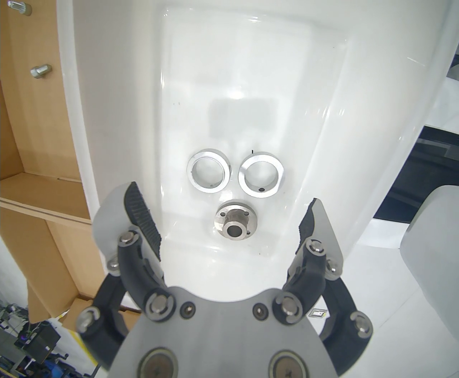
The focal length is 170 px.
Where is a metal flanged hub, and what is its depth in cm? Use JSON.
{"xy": [235, 222], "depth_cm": 20.3}
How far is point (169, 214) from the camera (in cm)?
24.0
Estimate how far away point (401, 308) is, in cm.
118.5
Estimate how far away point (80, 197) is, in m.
0.210
